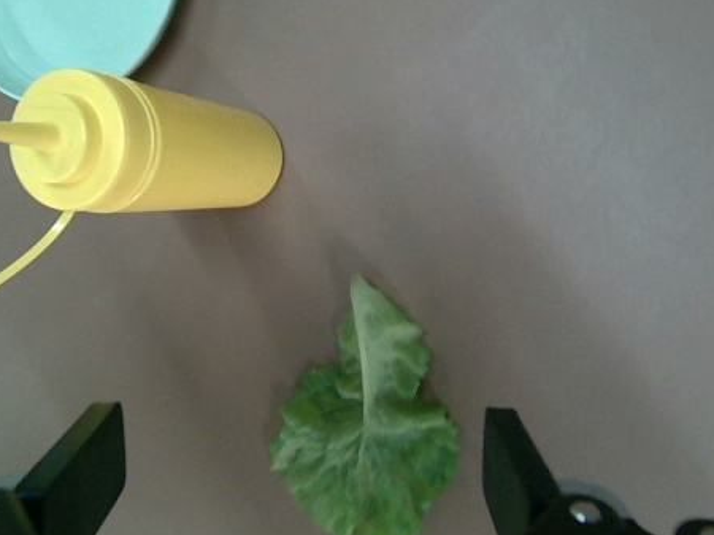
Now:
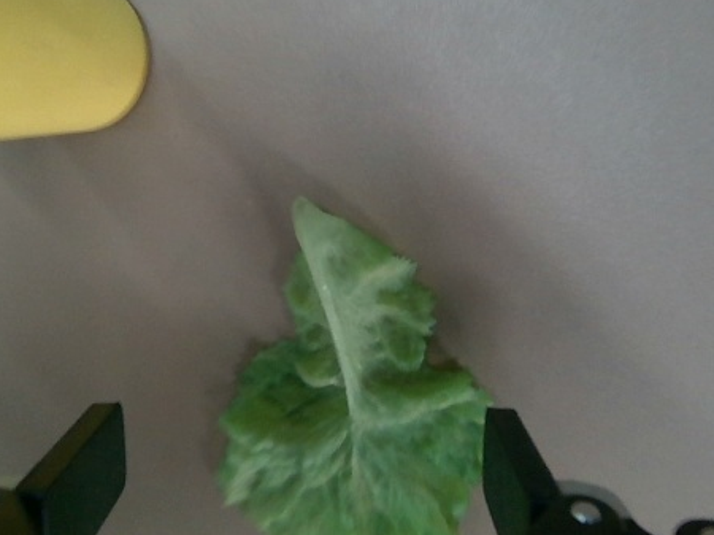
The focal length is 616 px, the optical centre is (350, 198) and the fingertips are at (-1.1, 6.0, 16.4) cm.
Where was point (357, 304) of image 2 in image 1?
[380, 347]
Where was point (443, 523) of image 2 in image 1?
[411, 508]
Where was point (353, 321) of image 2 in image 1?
[375, 357]
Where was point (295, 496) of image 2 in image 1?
[318, 472]
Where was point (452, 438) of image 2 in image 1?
[429, 455]
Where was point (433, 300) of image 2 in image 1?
[430, 355]
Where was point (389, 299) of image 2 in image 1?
[401, 348]
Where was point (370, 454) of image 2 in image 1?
[371, 450]
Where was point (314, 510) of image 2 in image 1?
[329, 485]
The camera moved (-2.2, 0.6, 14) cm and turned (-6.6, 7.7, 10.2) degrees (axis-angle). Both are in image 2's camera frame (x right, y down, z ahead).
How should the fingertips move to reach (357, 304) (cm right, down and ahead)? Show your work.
Same point in image 1: (380, 347)
Lens distortion: small
Without the rotation = (380, 347) rotated by (6.6, -7.7, -10.2) degrees = (317, 274)
Shift in x = 317 - 357 = -40 px
Pixels from centre = 317 - 350 = -33 px
Depth = (focal length * move right - pixels from centre * move ahead) / shift = (616 * (-2.2) - (-33) * 14) / (-40) = (-1355.2 - (-462)) / (-40) = -893.2 / (-40) = 22.3 cm
Right of the camera = (x - centre x) * depth / focal length = (357 - 350) * 22.3 / 616 = 0.3 cm
Down from the camera = (y - centre y) * depth / focal length = (304 - 198) * 22.3 / 616 = 3.8 cm
From the fingertips = (right, down, depth) - fingertips = (0.3, 3.8, 22.3) - (-1.1, 6.0, 16.4) = (1.4, -2.2, 5.9) cm
If I closed now, would that point be between the fingertips? no
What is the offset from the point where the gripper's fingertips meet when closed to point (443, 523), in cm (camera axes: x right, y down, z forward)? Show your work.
Same point in image 1: (411, 508)
Lens distortion: small
Without the rotation = (411, 508) rotated by (6.6, -7.7, -10.2) degrees = (372, 414)
Shift in y = 414 - 523 = -109 px
Pixels from centre = 414 - 198 = 216 px
Depth = (focal length * move down - pixels from centre * move ahead) / shift = (616 * 0.6 - 216 * 14) / (-109) = (369.6 - 3024) / (-109) = -2654.4 / (-109) = 24.4 cm
Right of the camera = (x - centre x) * depth / focal length = (443 - 350) * 24.4 / 616 = 3.7 cm
Down from the camera = (y - centre y) * depth / focal length = (523 - 198) * 24.4 / 616 = 12.9 cm
From the fingertips = (right, down, depth) - fingertips = (3.7, 12.9, 24.4) - (-1.1, 6.0, 16.4) = (4.8, 6.9, 8.0) cm
If I closed now, would that point be between the fingertips? no
